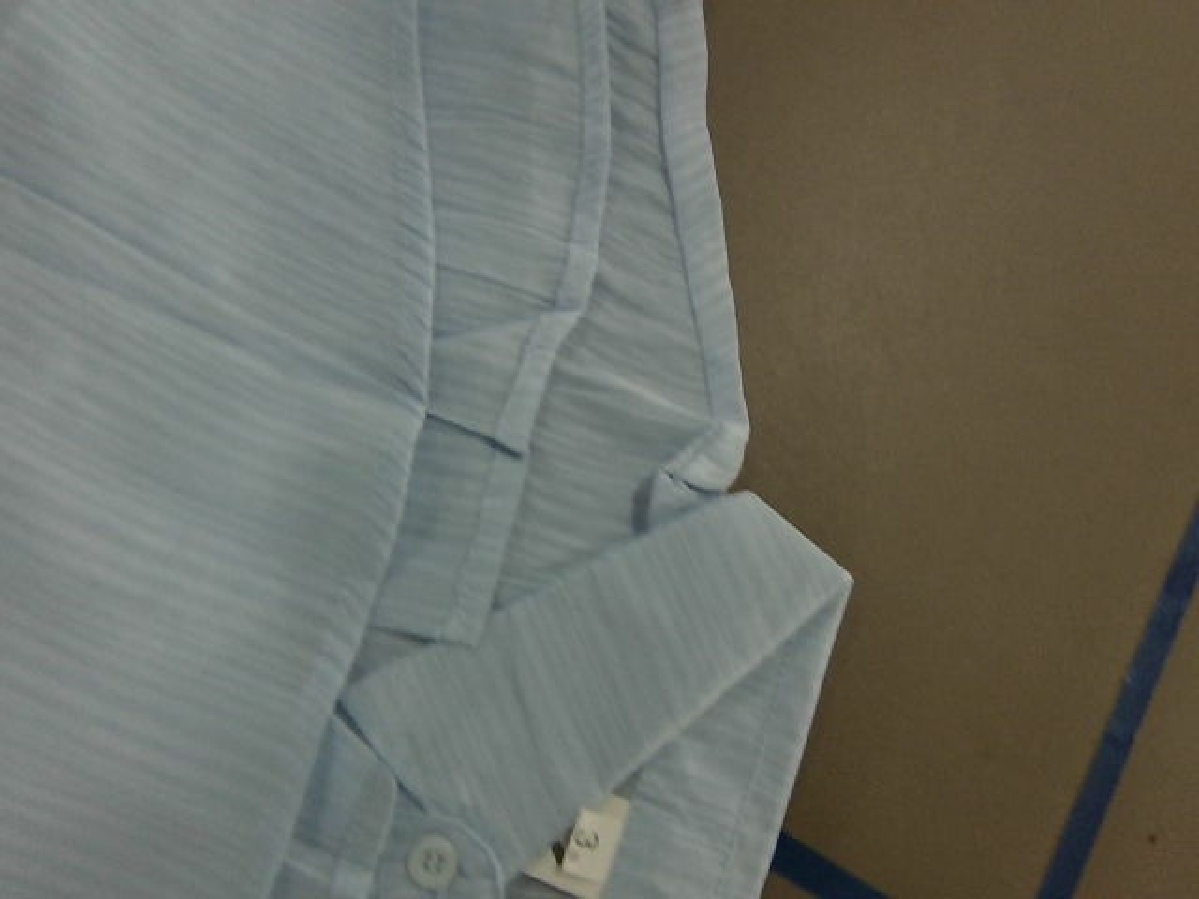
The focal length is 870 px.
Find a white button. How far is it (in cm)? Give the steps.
Location: (435, 856)
Edges: (407, 861), (456, 861)
Size in the image = 456 − 407 = 49 px
Real size ≈ 1.2 cm
Depth = focal length × real size ÷ size in the image = 870 × 1.2 ÷ 49 = 21.3 cm
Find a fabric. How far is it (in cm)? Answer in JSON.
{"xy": [381, 557], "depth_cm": 22.0}
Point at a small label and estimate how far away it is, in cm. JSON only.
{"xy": [589, 847], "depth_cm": 21.8}
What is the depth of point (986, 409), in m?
0.262
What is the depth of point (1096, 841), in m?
0.243
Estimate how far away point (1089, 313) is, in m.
0.274
